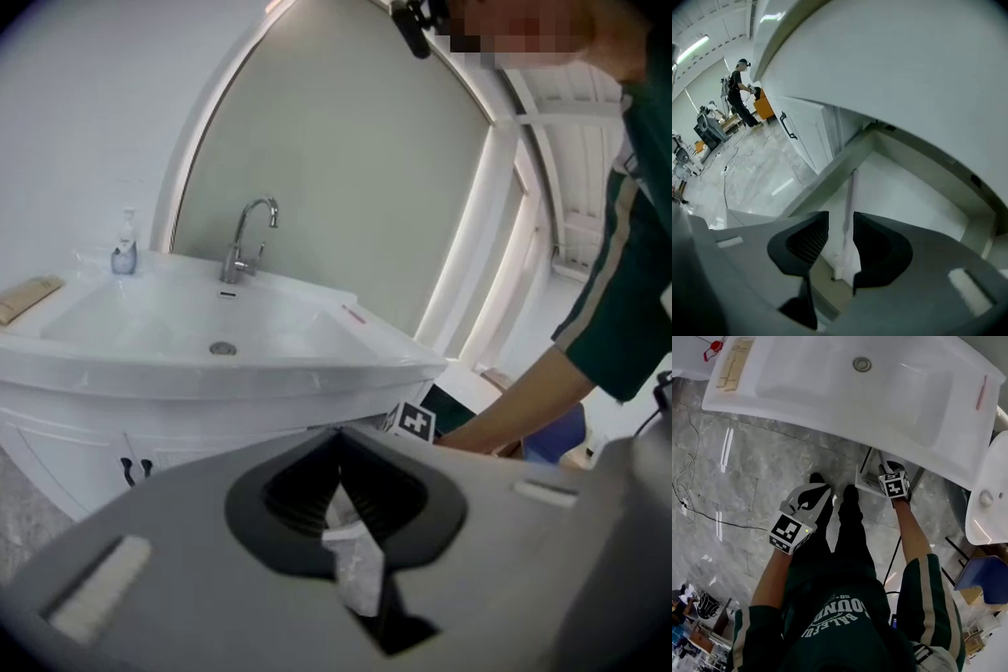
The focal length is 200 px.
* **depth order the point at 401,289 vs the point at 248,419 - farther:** the point at 401,289
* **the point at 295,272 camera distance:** 82 centimetres
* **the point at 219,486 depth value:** 5 centimetres
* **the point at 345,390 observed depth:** 32 centimetres
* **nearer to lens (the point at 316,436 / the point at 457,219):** the point at 316,436
